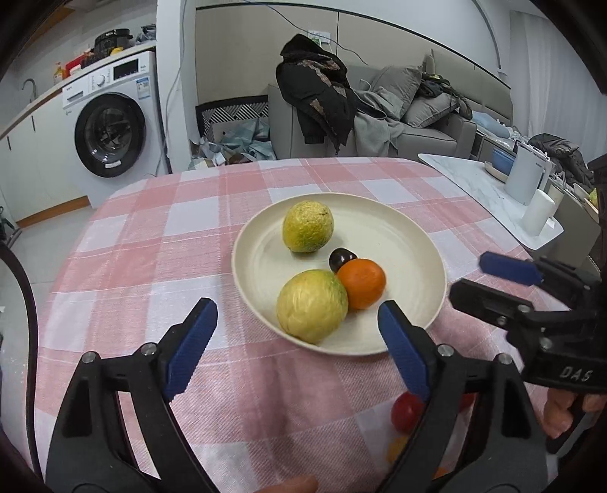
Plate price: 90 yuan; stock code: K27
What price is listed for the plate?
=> 90 yuan
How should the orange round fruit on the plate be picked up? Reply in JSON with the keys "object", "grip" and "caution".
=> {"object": "orange round fruit", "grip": "close the padded jaws gently around its sides", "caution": "avoid squeezing hard or knocking the fruits beside it"}
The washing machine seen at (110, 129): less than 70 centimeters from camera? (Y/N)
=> N
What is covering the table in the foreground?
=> A pink and white checked tablecloth
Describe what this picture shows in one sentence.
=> Black grippers with blue pads reach over a table with a checked cloth, where a cream plate holds several round fruits, with a sofa and a washing machine in the background.
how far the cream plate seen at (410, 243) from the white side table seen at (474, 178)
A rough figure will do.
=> 80 centimeters
